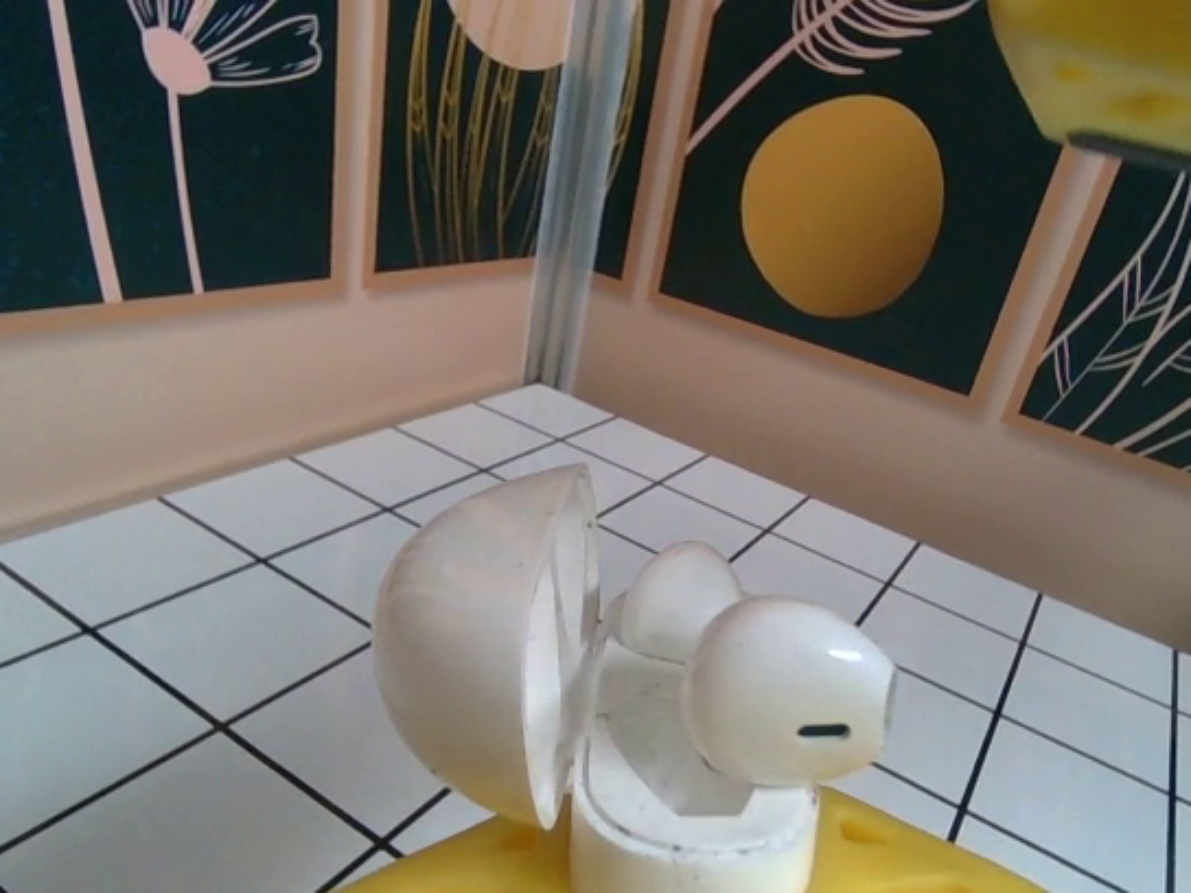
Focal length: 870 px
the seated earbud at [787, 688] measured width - 0.015 metres
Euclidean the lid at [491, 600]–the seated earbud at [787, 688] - 0.024 metres
